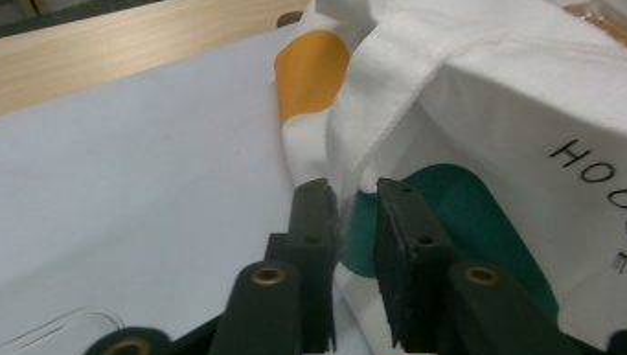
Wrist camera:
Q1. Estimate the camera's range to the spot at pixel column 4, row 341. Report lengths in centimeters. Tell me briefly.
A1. Roughly 17.5 cm.

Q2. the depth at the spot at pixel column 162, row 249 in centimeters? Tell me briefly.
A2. Estimated at 21.1 cm.

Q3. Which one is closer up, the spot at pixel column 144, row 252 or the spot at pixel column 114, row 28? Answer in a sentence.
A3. Pretty sure it's the spot at pixel column 144, row 252.

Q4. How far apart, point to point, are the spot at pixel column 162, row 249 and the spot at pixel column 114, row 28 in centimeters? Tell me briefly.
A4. Straight line: 21.6 cm.

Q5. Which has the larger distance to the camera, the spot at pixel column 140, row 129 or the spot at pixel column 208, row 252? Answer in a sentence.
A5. The farther one is the spot at pixel column 140, row 129.

